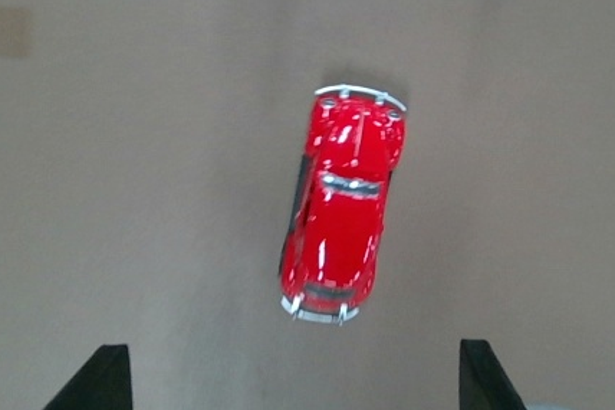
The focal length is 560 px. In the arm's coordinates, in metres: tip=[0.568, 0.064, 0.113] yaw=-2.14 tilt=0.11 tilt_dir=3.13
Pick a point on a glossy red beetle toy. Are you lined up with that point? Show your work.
Glossy red beetle toy: at (355, 135)
Where the gripper would land: (299, 243)
Error right in the image ≈ 0.026 m
Error up in the image ≈ 0.050 m
Image right, in the arm's axes = (cos(yaw), sin(yaw)) = (cos(-2.14), sin(-2.14)) = (-0.539, -0.842)
Image up, in the arm's axes = (-sin(yaw), cos(yaw)) = (0.842, -0.539)
Move = error right * image right + error up * image up = 0.026 * (-0.539, -0.842) + 0.050 * (0.842, -0.539) = (0.028, -0.049) m
Target = tip + move = (0.568, 0.064) + (0.028, -0.049) = (0.596, 0.015) m
Length of the move = sqrt(0.028^2 + (-0.049)^2) = 0.056 m
Lined up (within 0.02 m)? 0.056 >= 0.02, so no
